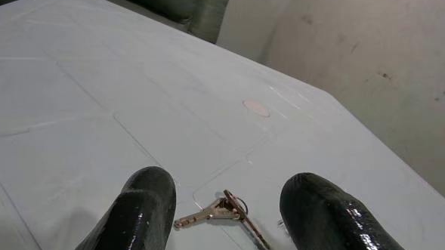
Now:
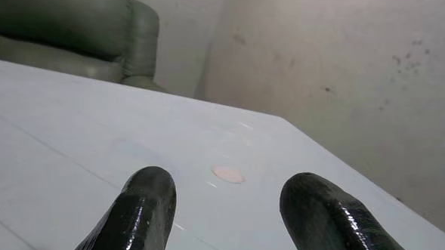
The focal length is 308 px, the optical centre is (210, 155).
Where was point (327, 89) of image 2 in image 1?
[384, 75]
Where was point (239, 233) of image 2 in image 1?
[250, 142]
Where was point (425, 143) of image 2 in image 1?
out of view
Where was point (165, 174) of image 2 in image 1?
on the gripper
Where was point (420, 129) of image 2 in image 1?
out of view
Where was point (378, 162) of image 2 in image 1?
[421, 153]
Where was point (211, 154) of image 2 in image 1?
[247, 93]
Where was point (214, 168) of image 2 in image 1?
[245, 102]
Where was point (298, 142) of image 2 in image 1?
[338, 113]
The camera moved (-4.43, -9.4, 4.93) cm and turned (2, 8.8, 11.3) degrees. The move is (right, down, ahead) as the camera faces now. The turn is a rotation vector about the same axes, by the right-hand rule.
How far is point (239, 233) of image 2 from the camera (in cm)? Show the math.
In image 1: (250, 142)
Lens distortion: small
Without the rotation = (250, 142) rotated by (-2, -8.8, -11.3) degrees = (201, 150)
Shift in y = 150 - 233 = -83 px
Pixels from centre = 150 - 155 = -5 px
Depth = (focal length * move down - pixels from centre * move ahead) / shift = (308 * (-9.4) - (-5) * 4.93) / (-83) = (-2895.2 - (-24.65)) / (-83) = -2870.55 / (-83) = 34.6 cm
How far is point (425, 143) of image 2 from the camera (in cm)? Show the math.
In image 1: out of view, so can't triangulate
Depth ≈ 81.5 cm
